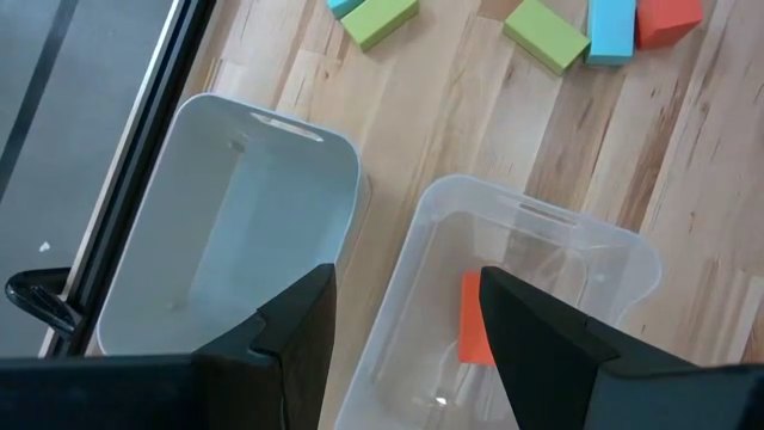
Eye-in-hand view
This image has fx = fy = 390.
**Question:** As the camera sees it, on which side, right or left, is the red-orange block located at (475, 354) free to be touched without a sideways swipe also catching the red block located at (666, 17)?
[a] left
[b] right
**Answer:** [a] left

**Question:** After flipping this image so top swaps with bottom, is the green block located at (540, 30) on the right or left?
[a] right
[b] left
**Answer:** [a] right

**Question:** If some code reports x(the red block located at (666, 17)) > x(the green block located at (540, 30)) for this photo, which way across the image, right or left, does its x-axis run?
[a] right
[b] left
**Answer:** [a] right

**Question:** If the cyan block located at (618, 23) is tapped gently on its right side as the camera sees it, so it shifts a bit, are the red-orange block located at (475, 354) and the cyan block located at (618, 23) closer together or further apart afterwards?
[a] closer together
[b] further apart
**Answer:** [a] closer together

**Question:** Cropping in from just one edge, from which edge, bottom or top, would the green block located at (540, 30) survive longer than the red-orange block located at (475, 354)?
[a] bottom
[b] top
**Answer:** [a] bottom

